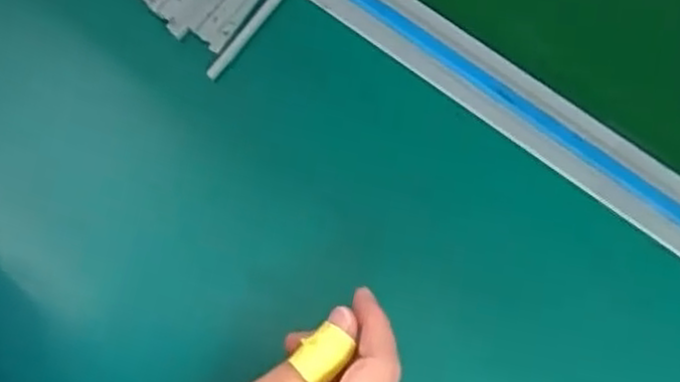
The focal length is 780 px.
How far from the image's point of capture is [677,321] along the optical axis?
419 mm

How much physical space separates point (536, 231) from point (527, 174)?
33 millimetres

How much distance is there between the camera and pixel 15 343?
40.6 cm

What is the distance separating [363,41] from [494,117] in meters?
0.087

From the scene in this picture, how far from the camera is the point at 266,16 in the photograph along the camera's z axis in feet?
1.501

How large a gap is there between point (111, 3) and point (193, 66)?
0.062 metres

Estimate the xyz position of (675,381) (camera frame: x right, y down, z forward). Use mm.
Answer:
(179, 102, 417)

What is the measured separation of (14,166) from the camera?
43.6cm

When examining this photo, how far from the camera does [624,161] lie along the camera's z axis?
444 millimetres

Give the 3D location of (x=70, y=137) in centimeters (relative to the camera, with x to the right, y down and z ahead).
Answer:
(-15.2, -3.0, 44.0)

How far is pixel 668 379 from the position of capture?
1.368ft

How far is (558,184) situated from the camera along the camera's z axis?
17.28 inches

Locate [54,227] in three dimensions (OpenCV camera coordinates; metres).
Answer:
(-0.157, 0.020, 0.431)

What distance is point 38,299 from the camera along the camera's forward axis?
41.8cm

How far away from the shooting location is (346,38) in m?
0.457

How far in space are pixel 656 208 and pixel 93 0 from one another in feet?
1.120

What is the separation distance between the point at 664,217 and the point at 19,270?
35.4cm

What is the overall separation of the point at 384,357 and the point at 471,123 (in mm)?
162
